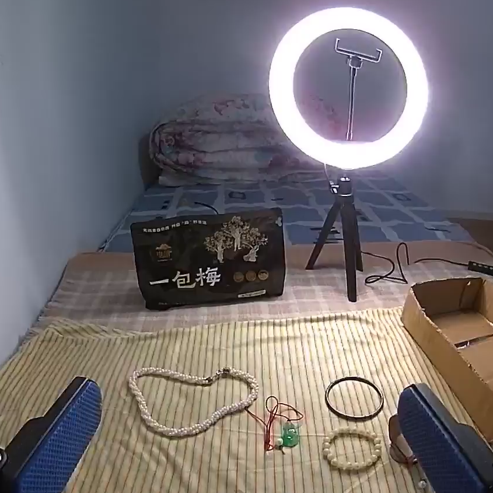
30cm: is the black printed package wider than that?
Answer: No.
How far does the black printed package extend at its longest?
Answer: It comes to about 23.5cm.
For the log: distance between the tripod near <343, 208> and the black printed package near <230, 256>?
Answer: About 20.5cm apart.
